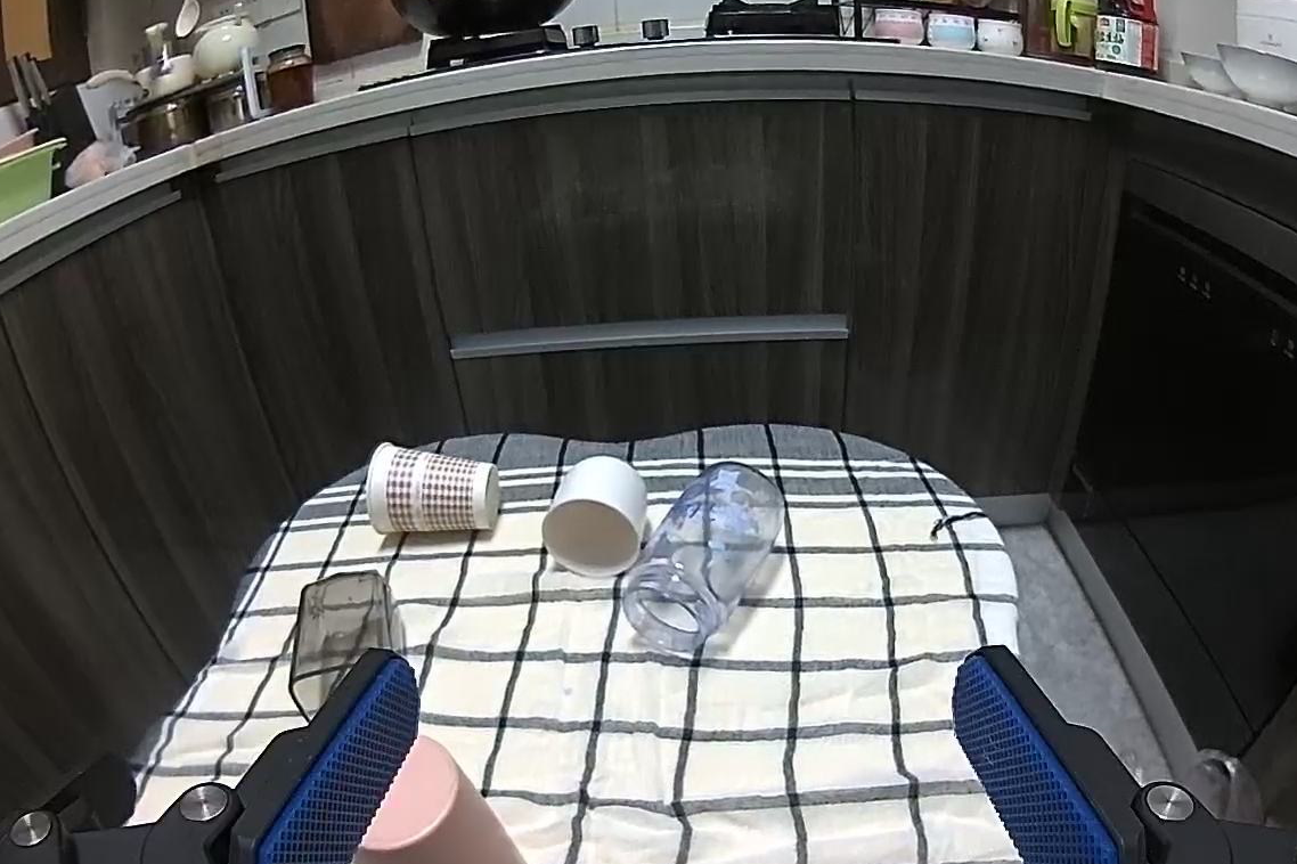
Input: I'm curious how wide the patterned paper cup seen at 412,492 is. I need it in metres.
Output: ~0.059 m
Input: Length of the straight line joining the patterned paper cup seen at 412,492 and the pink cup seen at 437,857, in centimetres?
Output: ~32.8 cm
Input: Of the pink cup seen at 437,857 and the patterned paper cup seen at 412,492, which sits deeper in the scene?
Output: the patterned paper cup
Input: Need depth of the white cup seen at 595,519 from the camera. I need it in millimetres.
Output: ~463 mm
